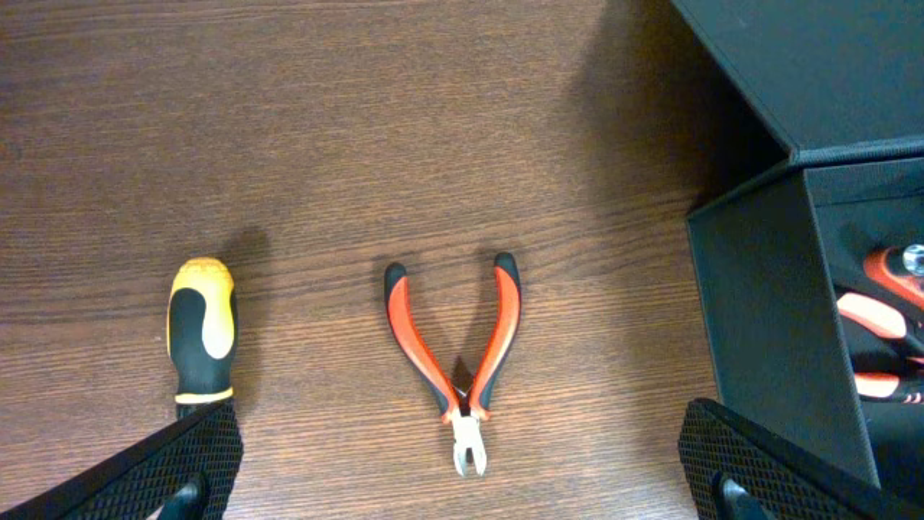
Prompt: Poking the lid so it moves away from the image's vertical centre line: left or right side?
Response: left

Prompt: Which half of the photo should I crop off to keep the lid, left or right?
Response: left

